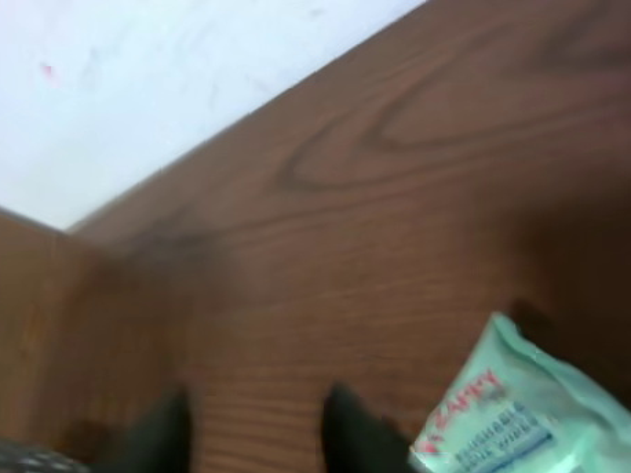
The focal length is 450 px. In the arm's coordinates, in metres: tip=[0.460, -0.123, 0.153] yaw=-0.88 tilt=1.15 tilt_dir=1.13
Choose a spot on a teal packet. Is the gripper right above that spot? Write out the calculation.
Teal packet: pixel (529, 435)
Going straight down, the gripper lands at: (463, 452)
Offset right in the picture ≈ 0.024 m
Offset up in the picture ≈ 0.005 m
Picture right, in the arm's axes = (cos(yaw), sin(yaw)) = (cos(-0.88), sin(-0.88)) = (0.637, -0.771)
Picture up, in the arm's axes = (-sin(yaw), cos(yaw)) = (0.771, 0.637)
Move = offset right × picture right + offset up × picture up = 0.024 × (0.637, -0.771) + 0.005 × (0.771, 0.637) = (0.019, -0.015) m
Target = tip + move = (0.460, -0.123) + (0.019, -0.015) = (0.479, -0.138) m
Distance to move = √(0.019² + (-0.015)²) = 0.024 m
Lined up (within 0.02 m)? 0.024 ≥ 0.02, so no
